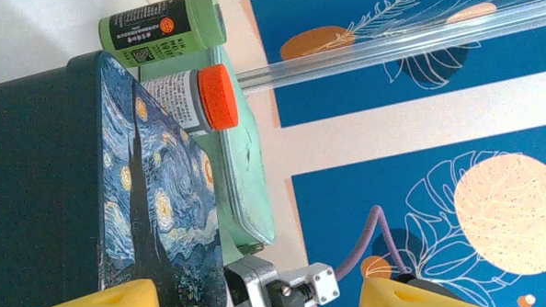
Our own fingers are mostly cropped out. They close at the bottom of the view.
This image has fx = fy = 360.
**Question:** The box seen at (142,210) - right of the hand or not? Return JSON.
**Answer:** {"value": false}

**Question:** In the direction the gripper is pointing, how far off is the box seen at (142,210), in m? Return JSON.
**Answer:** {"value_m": 0.07}

